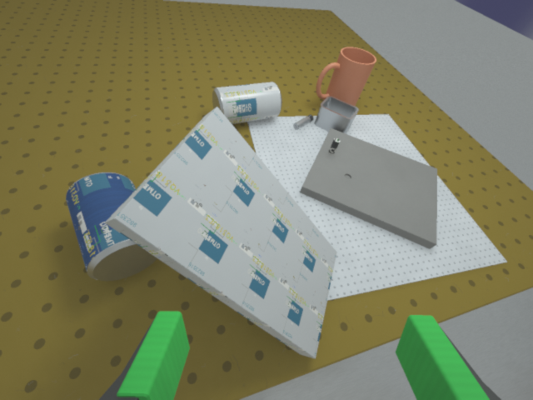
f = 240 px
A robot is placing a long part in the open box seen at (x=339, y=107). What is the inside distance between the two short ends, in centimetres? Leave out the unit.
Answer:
6.2
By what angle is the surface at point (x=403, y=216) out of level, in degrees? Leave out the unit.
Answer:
0
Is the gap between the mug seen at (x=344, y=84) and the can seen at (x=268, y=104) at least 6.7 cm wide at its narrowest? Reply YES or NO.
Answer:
YES
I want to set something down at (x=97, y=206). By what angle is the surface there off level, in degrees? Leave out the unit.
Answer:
4
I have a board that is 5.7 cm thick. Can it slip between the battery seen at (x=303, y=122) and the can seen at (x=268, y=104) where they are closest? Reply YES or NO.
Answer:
NO
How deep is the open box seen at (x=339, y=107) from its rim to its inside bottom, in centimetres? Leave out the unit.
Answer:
4.0
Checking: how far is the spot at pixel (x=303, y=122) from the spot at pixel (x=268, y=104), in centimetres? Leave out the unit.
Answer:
8.4
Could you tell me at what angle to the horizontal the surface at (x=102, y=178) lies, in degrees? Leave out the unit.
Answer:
17
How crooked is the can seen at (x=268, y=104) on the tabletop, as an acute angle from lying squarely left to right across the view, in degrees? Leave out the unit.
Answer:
23
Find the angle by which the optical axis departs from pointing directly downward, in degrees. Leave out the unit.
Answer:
37
